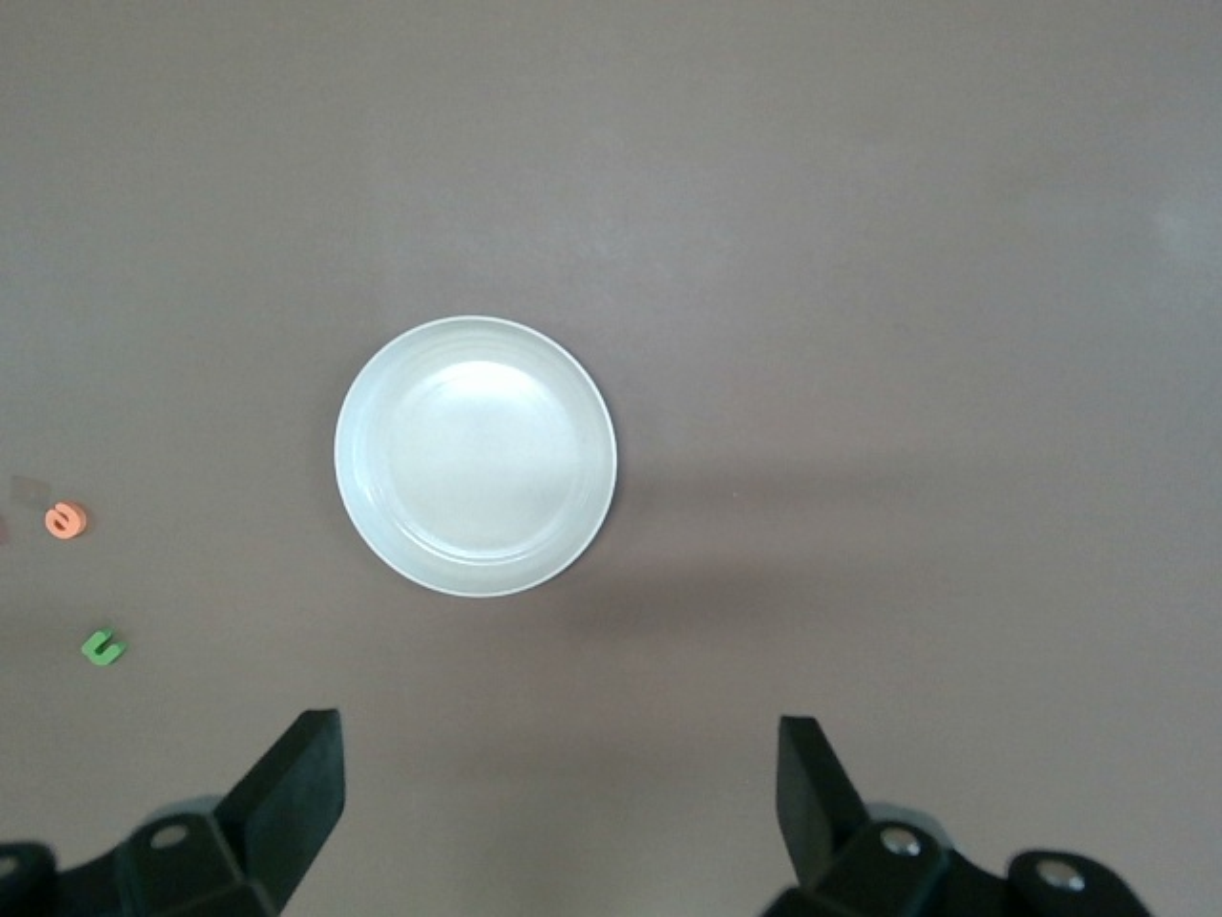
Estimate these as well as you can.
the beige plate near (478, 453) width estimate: 20 centimetres
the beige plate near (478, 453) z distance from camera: 54 centimetres
